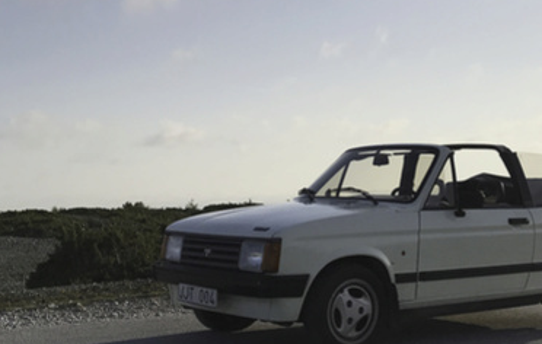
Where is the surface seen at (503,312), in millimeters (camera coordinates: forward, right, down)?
(10903, 2685, 1630)

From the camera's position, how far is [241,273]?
312 inches

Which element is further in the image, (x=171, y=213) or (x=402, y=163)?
(x=171, y=213)

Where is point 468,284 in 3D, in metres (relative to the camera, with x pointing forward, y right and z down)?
(8.78, 1.83, 1.05)

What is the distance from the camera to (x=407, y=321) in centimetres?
837

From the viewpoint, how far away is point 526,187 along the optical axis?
30.8 ft

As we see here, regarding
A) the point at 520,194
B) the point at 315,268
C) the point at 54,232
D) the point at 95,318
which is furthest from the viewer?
the point at 54,232

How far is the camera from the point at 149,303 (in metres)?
12.2

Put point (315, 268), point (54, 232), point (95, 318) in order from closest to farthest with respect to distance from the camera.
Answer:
point (315, 268)
point (95, 318)
point (54, 232)

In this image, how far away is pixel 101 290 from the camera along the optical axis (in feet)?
45.4

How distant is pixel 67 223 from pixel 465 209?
19493 millimetres

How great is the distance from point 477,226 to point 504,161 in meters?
0.92

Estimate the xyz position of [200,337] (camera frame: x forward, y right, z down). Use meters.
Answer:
(9.23, -0.66, 1.57)

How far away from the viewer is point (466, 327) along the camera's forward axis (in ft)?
32.2

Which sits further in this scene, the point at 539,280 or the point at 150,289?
the point at 150,289

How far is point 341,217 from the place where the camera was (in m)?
8.04

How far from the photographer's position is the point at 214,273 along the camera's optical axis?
8.11 meters

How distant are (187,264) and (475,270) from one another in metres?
2.64

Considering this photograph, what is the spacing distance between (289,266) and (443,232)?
5.44ft

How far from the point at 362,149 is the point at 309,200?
2.62 ft

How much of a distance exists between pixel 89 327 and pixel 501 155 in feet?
15.1

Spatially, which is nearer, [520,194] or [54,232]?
[520,194]

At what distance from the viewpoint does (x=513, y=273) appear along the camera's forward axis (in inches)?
357
